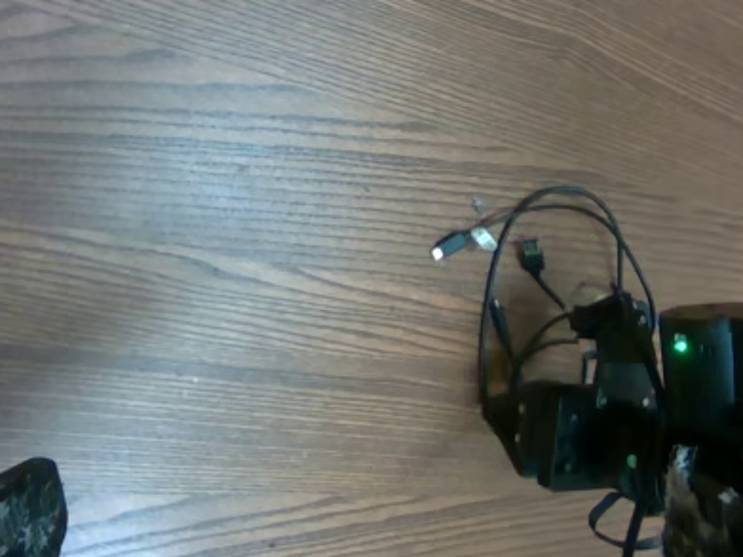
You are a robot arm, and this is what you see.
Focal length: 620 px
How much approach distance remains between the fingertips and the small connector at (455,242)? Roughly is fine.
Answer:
About 15 inches
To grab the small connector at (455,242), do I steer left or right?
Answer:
Right
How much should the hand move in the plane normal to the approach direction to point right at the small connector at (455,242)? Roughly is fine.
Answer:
Right by 2 inches; down by 4 inches
